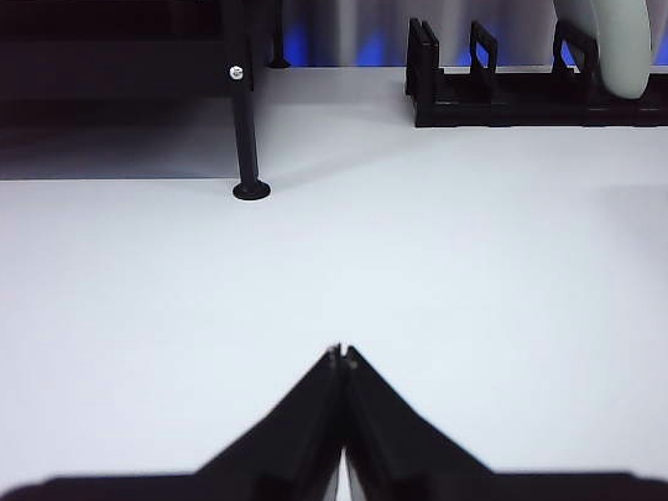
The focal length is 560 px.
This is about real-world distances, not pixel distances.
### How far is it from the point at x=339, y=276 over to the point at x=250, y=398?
~0.105 m

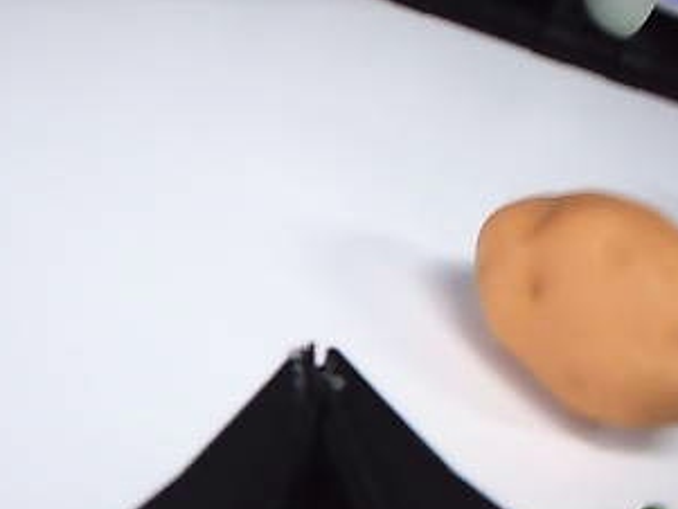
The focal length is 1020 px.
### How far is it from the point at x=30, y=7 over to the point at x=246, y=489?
~0.349 m

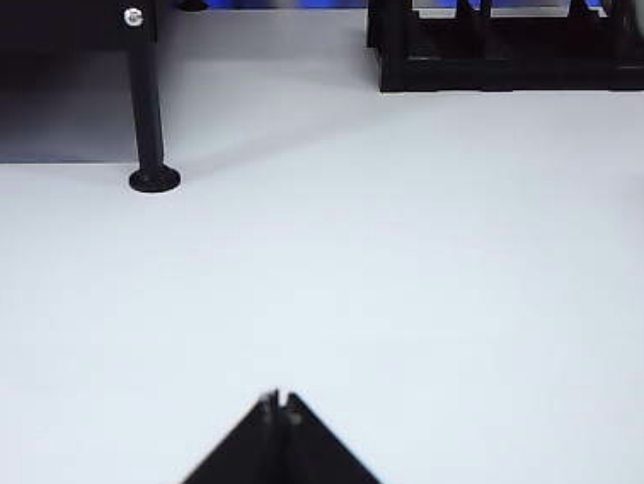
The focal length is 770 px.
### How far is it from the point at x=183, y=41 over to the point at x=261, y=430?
~0.568 m

